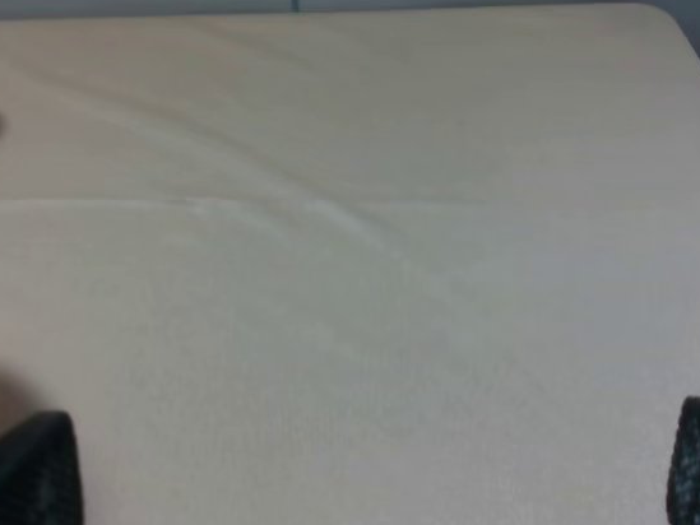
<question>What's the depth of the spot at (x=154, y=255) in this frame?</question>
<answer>494 mm</answer>
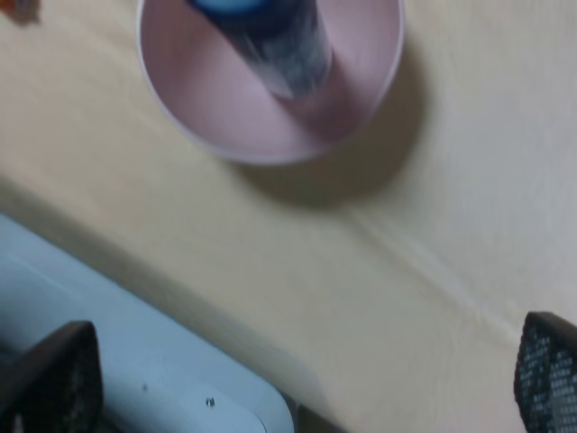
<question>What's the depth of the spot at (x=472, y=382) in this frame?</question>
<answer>369 mm</answer>
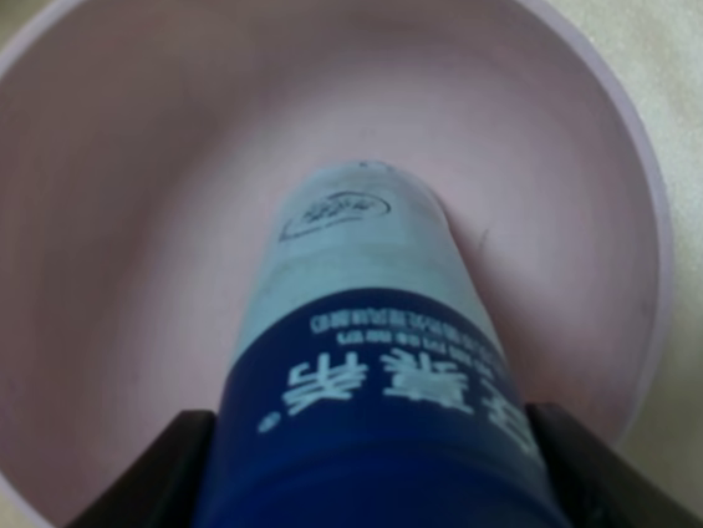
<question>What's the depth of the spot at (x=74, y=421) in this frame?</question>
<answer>194 mm</answer>
